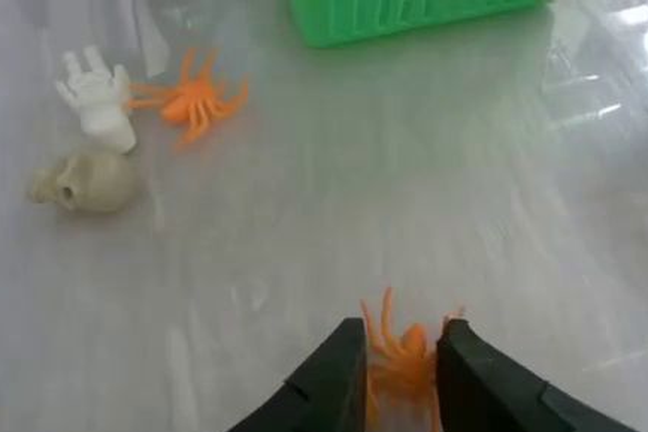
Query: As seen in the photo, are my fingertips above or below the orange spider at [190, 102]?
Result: The fingertips appear below the orange spider at [190, 102] in the photo.
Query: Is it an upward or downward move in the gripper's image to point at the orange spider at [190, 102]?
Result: Needs to go up.
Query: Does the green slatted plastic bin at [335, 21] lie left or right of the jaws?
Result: I'd say left.
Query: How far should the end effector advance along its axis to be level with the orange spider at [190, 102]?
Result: That'd be 2.0 in.
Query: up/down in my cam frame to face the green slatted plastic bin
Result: Move the hand up.
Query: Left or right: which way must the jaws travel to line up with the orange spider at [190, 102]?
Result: Left, that's it.
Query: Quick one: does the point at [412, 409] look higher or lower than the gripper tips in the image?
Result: In the image, the point at [412, 409] appears lower than the gripper tips.
